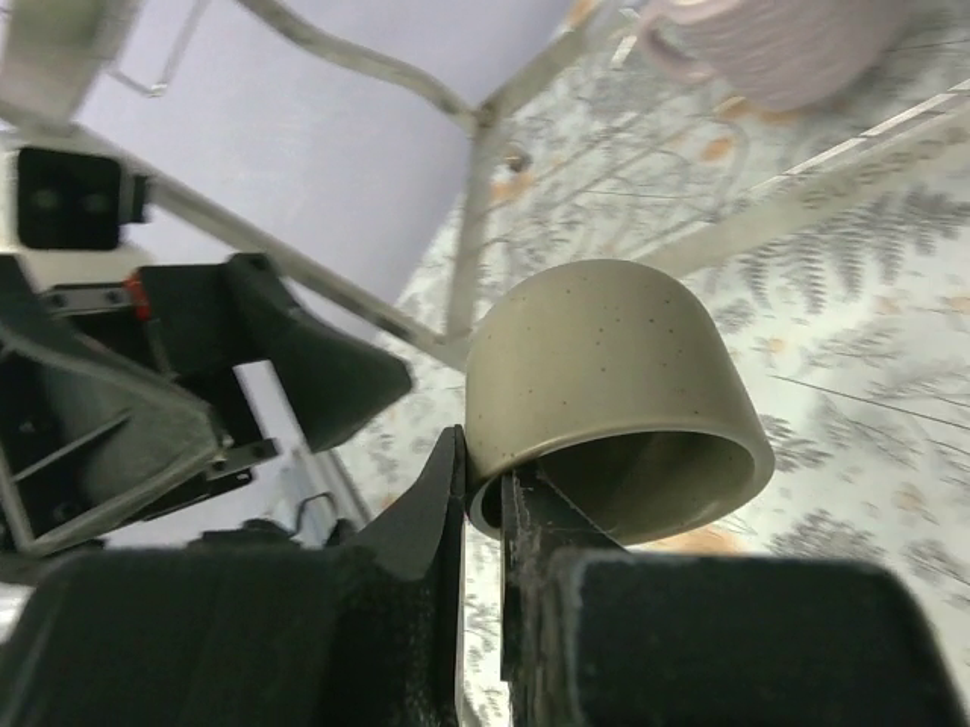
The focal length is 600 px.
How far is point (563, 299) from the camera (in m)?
0.13
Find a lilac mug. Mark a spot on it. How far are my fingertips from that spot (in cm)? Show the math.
Where the fingertips would meet: pixel (487, 444), depth ≈ 14.9 cm
Lilac mug: pixel (785, 53), depth ≈ 28.9 cm
Ahead = object depth - fingertip depth = 28.9 - 14.9 = 14.0 cm
Right of the fingertips ≈ 14.7 cm
Down from the fingertips ≈ -17.5 cm
Distance = sqrt(ahead^2 + right^2 + down^2) = sqrt(14.0^2 + 14.7^2 + (-17.5)^2) = 26.8 cm
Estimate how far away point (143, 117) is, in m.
0.57
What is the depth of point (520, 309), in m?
0.14
